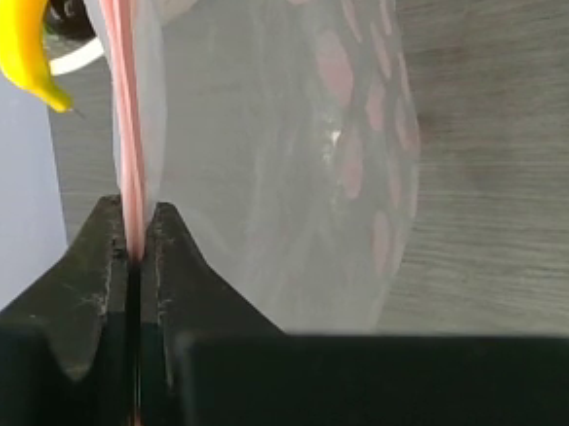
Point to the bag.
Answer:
(310,51)

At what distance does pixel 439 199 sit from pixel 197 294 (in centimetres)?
33.8

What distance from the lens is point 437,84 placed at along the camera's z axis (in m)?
0.405

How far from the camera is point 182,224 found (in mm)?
128

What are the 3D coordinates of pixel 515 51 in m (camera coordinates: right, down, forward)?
(0.105, -0.076, 0.368)

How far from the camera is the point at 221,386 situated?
3.6 centimetres

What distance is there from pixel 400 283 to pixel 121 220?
13.59 inches

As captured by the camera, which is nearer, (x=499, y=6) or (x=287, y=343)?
(x=287, y=343)

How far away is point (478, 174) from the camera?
0.400 meters

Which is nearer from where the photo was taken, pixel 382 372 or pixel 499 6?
pixel 382 372

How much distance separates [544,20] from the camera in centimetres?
35.4

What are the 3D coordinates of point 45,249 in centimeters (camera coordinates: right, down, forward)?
(-28.0, 4.5, 87.5)

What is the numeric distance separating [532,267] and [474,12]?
0.125 m

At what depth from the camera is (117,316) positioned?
89 millimetres

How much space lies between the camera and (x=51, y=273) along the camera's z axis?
0.101 meters

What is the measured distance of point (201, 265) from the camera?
0.107 m

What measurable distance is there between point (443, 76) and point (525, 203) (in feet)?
0.242

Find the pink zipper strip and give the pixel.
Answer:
[119, 51]
